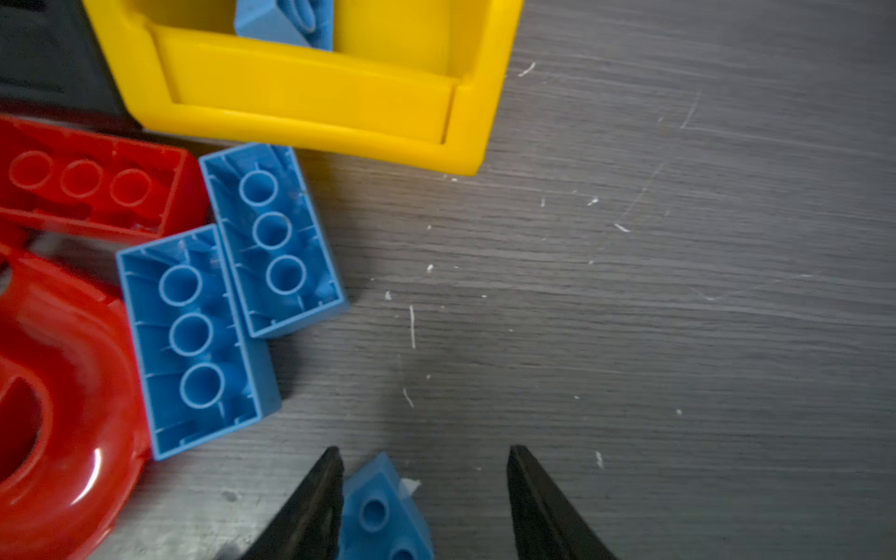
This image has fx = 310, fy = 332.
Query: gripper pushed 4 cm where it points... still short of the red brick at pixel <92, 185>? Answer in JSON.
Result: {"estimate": true}
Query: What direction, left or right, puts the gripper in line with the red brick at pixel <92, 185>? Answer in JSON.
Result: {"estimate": "left"}
